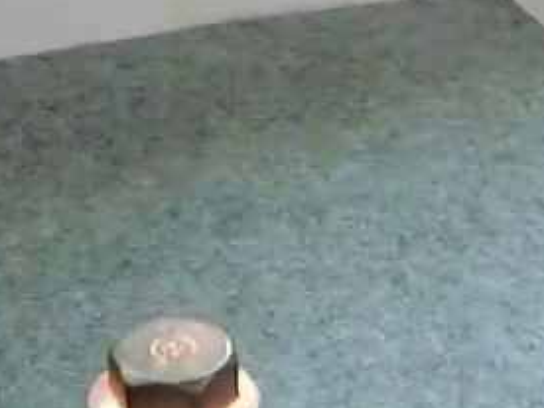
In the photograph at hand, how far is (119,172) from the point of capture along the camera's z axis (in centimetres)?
43.8

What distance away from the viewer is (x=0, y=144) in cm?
43.1

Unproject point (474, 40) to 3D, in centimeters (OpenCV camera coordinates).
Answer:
(14.2, -11.4, 66.4)

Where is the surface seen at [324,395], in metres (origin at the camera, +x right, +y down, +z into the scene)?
(0.022, 0.078, 0.360)

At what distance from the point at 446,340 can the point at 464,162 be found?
0.154m

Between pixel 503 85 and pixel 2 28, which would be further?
pixel 503 85

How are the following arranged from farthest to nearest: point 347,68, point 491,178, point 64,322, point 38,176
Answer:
point 347,68 → point 491,178 → point 38,176 → point 64,322

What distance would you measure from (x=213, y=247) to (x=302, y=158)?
0.327ft

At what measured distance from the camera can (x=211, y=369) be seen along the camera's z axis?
0.368 ft

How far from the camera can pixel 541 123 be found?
0.591 metres

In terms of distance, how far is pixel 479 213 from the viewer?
0.493 meters

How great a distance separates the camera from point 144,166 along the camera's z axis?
1.465 ft

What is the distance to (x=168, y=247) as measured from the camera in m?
0.404

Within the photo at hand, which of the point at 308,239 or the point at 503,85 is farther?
the point at 503,85

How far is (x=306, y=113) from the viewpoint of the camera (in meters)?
0.529

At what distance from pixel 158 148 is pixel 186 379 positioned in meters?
0.359

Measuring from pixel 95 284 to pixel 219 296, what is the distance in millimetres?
55
